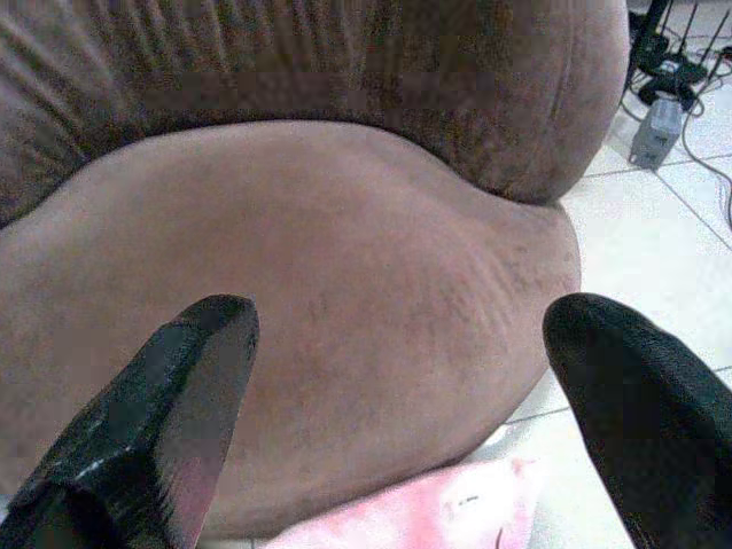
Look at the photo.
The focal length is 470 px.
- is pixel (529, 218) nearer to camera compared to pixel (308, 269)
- no
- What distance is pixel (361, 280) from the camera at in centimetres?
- About 47.3 centimeters from the camera.
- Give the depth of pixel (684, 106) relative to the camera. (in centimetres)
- I'd say 140.7 centimeters.
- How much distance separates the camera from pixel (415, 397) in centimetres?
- 42.6 centimeters, roughly.
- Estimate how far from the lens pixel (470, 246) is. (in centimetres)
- Estimated at 52.6 centimeters.
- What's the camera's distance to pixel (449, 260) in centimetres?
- I'd estimate 50.5 centimeters.
